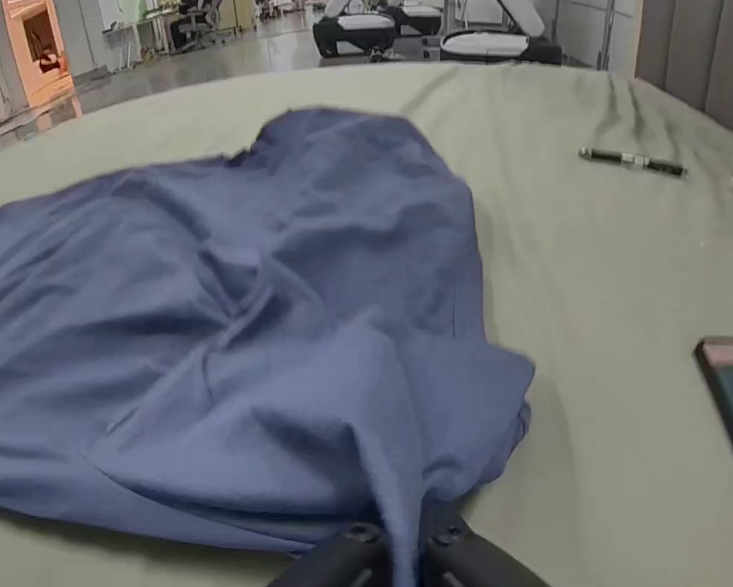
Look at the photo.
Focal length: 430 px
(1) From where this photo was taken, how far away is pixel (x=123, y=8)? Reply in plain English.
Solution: About 5.406 m.
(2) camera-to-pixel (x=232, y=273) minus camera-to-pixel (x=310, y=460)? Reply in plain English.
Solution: Roughly 0.135 m farther from the camera.
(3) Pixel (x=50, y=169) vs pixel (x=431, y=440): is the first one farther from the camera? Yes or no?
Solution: yes
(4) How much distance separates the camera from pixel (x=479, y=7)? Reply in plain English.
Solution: I'd say 4.431 m.
